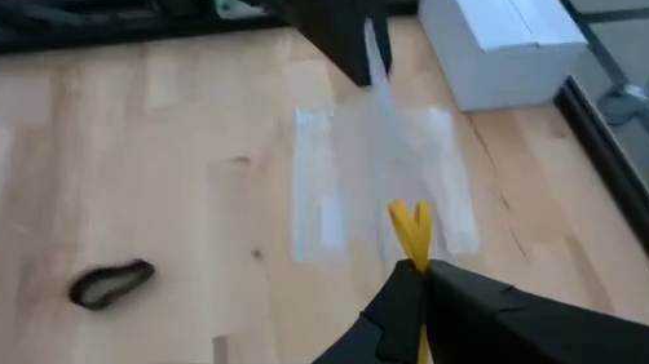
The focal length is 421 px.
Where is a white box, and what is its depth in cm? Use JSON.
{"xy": [504, 29], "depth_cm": 37.4}
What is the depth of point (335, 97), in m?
0.426
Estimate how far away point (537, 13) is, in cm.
39.0
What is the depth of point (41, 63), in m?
0.421
